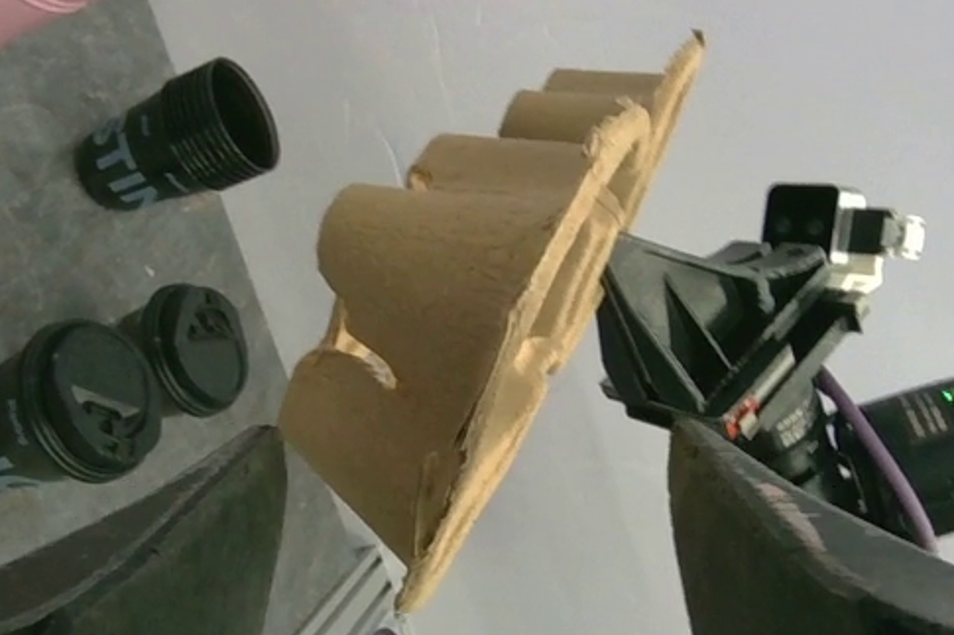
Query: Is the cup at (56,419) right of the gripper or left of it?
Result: left
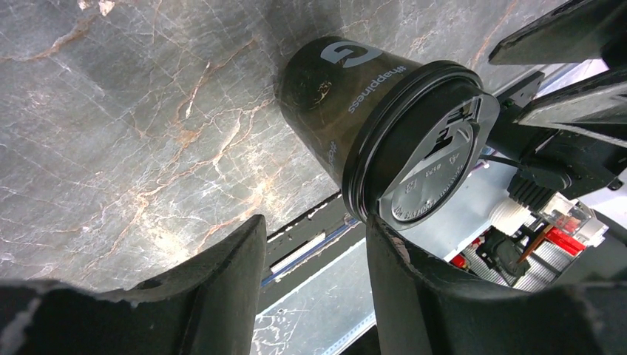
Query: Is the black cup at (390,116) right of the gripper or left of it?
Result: right
